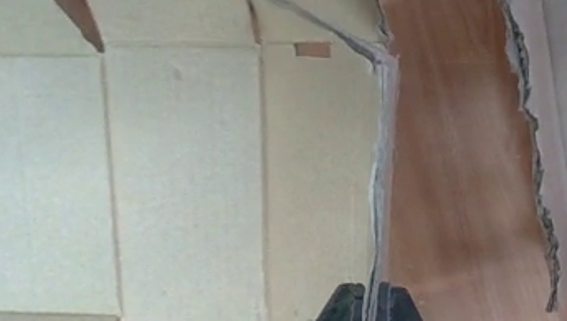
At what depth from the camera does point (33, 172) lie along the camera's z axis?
0.926 feet

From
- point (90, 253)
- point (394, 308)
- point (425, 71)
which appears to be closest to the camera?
point (394, 308)

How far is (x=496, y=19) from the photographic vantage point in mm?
255

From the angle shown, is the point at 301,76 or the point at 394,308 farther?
the point at 301,76

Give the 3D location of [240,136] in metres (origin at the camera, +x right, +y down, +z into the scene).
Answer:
(-0.015, -0.008, 0.269)

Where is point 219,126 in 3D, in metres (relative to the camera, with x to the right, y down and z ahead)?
(-0.023, -0.012, 0.270)

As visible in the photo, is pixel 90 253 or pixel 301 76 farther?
pixel 90 253

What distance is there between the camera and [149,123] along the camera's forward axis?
274 millimetres

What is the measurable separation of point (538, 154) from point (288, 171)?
0.092 meters

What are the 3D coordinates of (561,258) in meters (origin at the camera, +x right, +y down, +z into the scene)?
(0.103, 0.036, 0.251)

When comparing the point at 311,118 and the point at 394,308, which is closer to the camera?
the point at 394,308

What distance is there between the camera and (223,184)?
273 mm

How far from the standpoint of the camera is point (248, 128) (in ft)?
0.881

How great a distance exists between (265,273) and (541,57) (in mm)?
130

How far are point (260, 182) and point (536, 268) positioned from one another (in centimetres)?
10.9

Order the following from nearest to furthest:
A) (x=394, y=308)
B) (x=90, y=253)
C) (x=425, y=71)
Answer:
1. (x=394, y=308)
2. (x=425, y=71)
3. (x=90, y=253)

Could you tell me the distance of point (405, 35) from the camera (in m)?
0.260

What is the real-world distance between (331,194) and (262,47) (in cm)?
5.9

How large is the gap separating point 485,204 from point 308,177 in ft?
0.219

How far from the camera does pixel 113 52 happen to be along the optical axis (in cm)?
27.1

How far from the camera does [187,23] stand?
0.265m

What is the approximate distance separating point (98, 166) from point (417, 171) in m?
0.120

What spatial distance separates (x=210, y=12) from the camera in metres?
0.263
